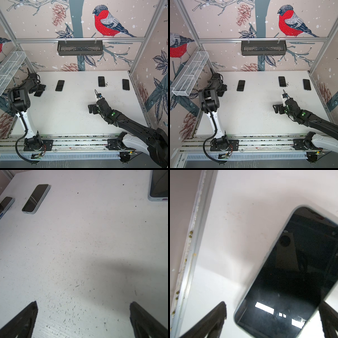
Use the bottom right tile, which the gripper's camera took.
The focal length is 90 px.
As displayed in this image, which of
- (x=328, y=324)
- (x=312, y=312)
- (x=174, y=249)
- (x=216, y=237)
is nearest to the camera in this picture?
(x=328, y=324)

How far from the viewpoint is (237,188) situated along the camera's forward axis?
4.39 inches

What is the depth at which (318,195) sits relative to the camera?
8.6 centimetres

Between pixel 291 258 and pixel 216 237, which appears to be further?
pixel 216 237

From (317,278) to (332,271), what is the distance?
16 mm

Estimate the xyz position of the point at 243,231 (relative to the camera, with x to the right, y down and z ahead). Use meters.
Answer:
(-0.011, -0.025, 0.115)

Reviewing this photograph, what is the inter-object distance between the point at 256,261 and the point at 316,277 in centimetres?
6.8

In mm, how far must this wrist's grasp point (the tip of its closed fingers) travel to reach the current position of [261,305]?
23

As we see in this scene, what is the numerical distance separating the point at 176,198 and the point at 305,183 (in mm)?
178

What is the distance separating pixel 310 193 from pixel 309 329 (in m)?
0.144

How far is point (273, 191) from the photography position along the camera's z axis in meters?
0.099

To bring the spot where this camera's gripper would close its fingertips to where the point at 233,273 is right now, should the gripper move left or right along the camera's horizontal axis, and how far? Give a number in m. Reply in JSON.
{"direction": "left", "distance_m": 0.042}

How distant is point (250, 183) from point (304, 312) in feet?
0.487

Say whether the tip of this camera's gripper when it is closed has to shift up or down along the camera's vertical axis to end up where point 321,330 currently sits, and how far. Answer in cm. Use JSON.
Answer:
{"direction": "down", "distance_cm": 3.6}

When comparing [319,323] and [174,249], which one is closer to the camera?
[319,323]

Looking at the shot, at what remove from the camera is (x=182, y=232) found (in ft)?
0.618

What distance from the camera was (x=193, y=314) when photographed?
152 mm

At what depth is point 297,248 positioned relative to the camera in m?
0.093

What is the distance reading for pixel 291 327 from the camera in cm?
10.7

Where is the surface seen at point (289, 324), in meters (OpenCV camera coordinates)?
(0.042, 0.077, 0.107)

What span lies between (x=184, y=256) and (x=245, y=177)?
0.178 metres

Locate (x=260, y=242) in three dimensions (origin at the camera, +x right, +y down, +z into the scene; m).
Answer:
(0.008, -0.013, 0.110)

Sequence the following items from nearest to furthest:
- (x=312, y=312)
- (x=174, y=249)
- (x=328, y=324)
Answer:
(x=328, y=324) < (x=312, y=312) < (x=174, y=249)

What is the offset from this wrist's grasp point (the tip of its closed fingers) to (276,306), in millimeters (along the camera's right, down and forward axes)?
(9, 9, 15)

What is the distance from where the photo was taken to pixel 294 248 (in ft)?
0.307

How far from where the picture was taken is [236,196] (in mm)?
113

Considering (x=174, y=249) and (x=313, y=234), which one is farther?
(x=174, y=249)
